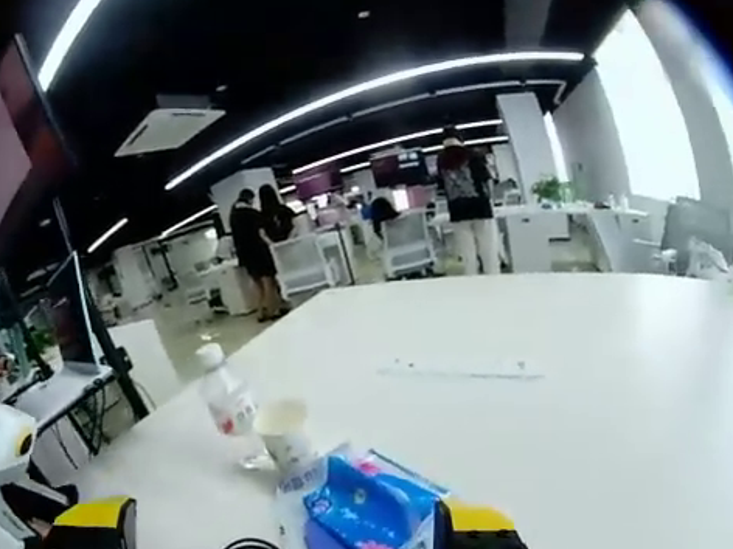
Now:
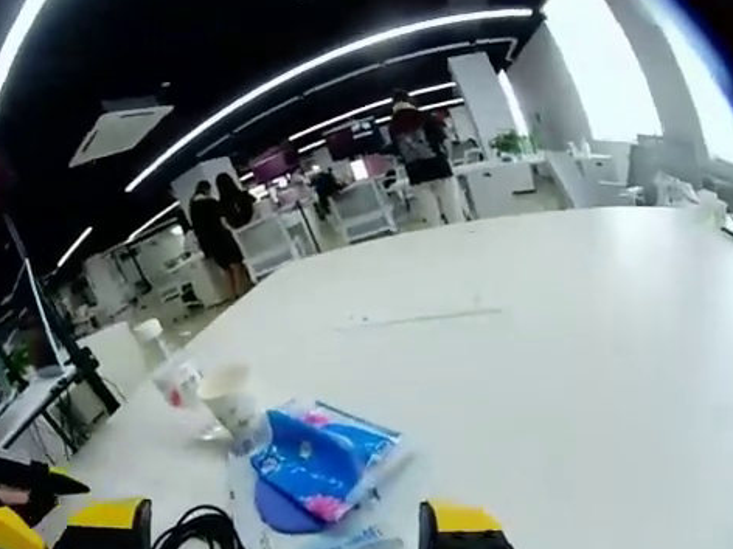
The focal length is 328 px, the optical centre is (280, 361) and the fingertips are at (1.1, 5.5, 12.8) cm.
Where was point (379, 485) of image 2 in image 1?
[424, 536]
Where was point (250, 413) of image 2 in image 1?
[304, 452]
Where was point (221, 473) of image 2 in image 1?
[269, 507]
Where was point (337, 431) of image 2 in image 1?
[391, 483]
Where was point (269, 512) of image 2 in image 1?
out of view
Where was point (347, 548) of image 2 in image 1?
out of view
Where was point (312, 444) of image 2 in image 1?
[367, 492]
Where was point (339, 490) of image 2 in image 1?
[391, 539]
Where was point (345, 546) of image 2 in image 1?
out of view
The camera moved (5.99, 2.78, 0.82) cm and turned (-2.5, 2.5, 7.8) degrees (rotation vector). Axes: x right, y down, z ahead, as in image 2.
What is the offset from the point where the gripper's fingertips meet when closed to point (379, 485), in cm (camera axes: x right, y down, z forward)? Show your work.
In image 1: (424, 536)
Lens distortion: too large to triangulate
Depth by eye ~ 26.5 cm
Right of the camera ~ 8.7 cm
Down from the camera ~ 10.9 cm
Offset = (right, down, depth) - fingertips = (8.7, 10.9, 26.5) - (1.1, 5.5, 12.8) = (7.6, 5.4, 13.7) cm
Between the fingers? no
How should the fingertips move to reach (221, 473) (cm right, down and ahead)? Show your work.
In image 1: (269, 507)
Lens distortion: too large to triangulate
Depth by eye ~ 36.9 cm
Right of the camera ~ -7.0 cm
Down from the camera ~ 13.3 cm
Offset = (right, down, depth) - fingertips = (-7.0, 13.3, 36.9) - (1.1, 5.5, 12.8) = (-8.1, 7.8, 24.1) cm
Between the fingers? no
